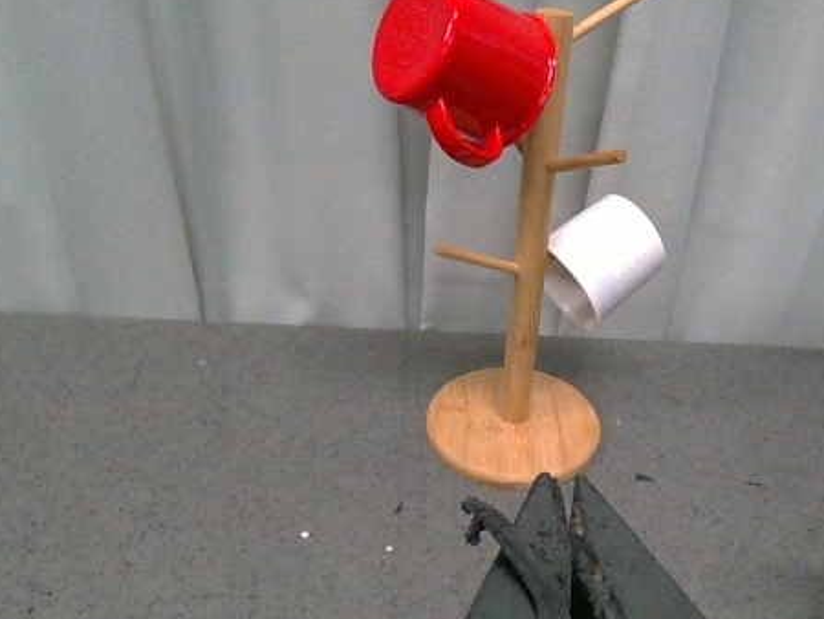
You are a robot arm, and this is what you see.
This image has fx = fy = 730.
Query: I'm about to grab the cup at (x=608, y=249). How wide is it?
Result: 6 cm
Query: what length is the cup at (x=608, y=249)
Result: 9 cm
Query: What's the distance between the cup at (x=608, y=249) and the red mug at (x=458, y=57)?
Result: 17 cm
